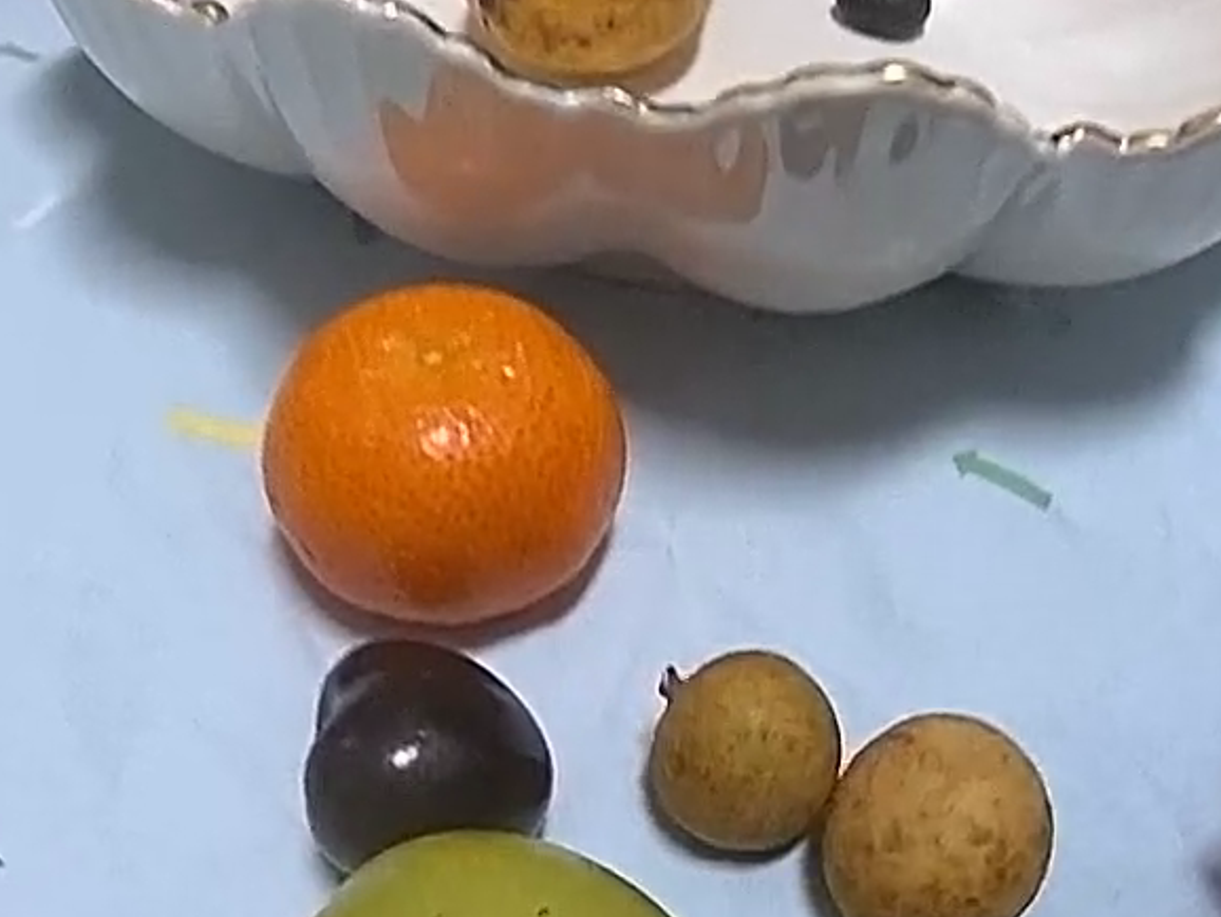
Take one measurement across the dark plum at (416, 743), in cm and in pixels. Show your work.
Real size: about 2.6 cm
Endpoints: (305, 767), (532, 720)
Size in the image = sqrt((532 - 305)^2 + (767 - 720)^2) = 232 px
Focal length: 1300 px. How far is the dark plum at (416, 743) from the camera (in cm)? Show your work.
Distance = focal length * real size / size in the image = 1300 * 2.6 / 232 = 14.6 cm
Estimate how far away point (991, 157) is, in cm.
13.5
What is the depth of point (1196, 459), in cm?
18.5
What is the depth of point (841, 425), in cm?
19.2
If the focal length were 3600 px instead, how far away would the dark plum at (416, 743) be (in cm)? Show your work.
Distance = focal length * real size / size in the image = 3600 * 2.6 / 232 = 40.3 cm
